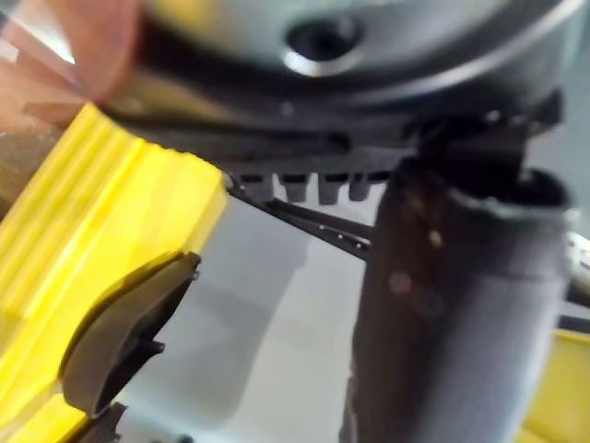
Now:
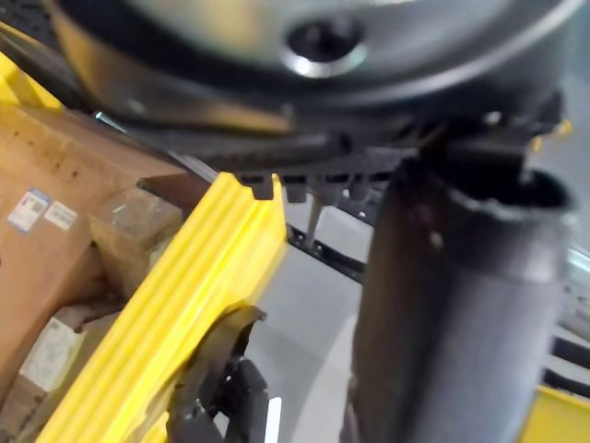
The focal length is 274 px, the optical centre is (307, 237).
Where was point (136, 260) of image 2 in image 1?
hidden
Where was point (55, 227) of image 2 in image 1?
out of view
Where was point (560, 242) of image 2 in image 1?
on the gripper
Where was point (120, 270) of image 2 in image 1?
hidden
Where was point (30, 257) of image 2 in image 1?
out of view
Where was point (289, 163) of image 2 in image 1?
on the gripper
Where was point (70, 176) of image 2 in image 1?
out of view
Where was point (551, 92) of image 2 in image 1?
on the gripper
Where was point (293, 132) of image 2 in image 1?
on the gripper
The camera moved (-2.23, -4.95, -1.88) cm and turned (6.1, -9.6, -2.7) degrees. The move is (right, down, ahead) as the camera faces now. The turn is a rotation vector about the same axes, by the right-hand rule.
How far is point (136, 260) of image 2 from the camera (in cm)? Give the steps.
Match in image 1: hidden, so can't triangulate
Depth ≈ 34.9 cm
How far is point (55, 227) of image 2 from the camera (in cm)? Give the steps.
Match in image 1: out of view, so can't triangulate
Depth ≈ 36.8 cm
